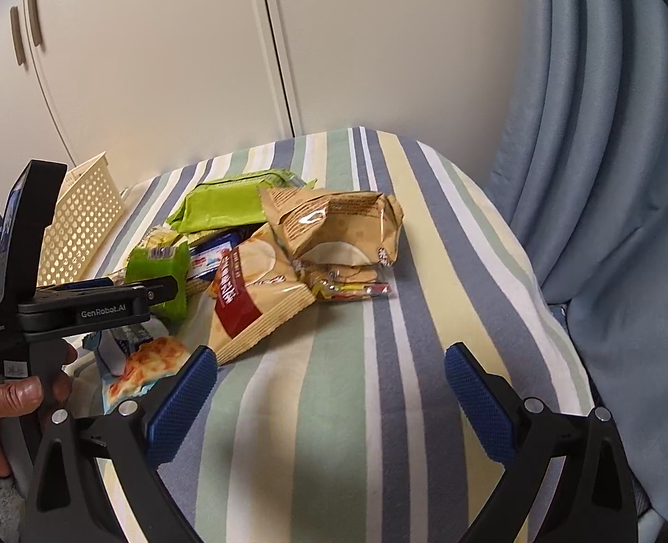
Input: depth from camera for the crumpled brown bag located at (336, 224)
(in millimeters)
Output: About 181 mm.
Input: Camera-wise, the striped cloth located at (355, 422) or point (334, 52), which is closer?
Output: The striped cloth located at (355, 422) is nearer the lens.
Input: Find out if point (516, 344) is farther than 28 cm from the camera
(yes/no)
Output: no
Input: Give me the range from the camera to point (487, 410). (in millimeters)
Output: Looks like 72 mm.
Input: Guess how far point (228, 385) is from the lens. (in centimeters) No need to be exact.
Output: 14 cm, roughly.
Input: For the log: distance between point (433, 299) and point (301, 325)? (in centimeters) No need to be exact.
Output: It comes to 9 cm.
